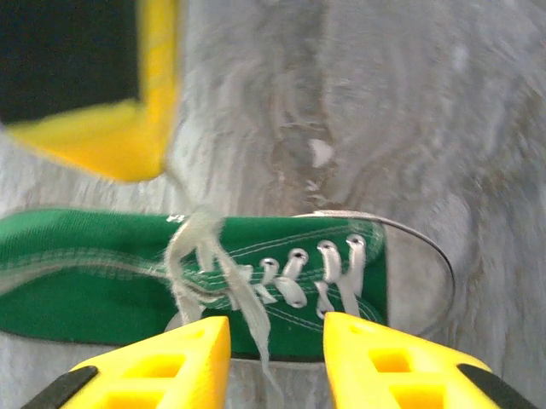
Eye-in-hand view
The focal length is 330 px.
In camera coordinates, the point at (x=110, y=333) has a depth of 152 mm.
In camera coordinates, the point at (x=307, y=180) has a depth of 232 mm.
In camera coordinates, the point at (x=429, y=281) has a depth of 193 mm.
